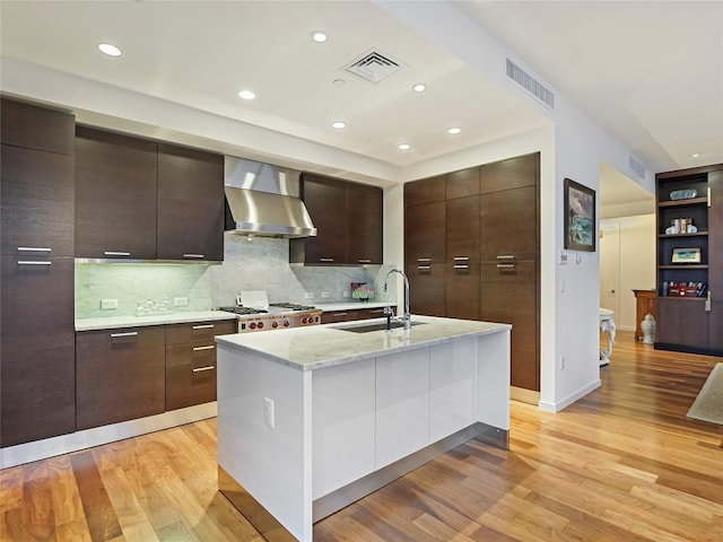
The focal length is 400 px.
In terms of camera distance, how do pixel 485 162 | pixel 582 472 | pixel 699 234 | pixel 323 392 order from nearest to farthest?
1. pixel 323 392
2. pixel 582 472
3. pixel 485 162
4. pixel 699 234

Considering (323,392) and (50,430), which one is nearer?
(323,392)

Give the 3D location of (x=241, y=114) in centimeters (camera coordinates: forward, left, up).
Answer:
(348, 104, 135)

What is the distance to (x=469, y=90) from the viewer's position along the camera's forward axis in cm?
294

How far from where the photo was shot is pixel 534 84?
3273mm

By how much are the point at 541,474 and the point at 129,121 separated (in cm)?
380

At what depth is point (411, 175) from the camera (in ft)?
16.5

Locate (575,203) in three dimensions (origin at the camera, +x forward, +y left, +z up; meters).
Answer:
(3.95, -2.10, 0.66)

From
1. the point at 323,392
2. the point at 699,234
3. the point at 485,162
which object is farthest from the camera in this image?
the point at 699,234

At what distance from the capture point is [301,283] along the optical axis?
4.89 m

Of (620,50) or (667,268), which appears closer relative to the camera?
(620,50)

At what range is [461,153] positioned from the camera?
4426mm

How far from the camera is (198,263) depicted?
3.80 m

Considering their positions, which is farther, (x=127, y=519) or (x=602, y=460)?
(x=602, y=460)

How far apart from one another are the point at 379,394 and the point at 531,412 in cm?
205

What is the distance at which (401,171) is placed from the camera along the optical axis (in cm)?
513

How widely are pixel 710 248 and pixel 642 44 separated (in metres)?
4.91

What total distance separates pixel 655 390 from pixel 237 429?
4.43m

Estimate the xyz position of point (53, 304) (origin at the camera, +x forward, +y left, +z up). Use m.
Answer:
(2.76, 2.11, -0.23)

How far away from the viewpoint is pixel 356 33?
7.45ft

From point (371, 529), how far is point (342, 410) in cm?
58

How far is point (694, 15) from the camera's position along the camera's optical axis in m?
2.54

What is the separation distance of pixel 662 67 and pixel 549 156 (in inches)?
39.2
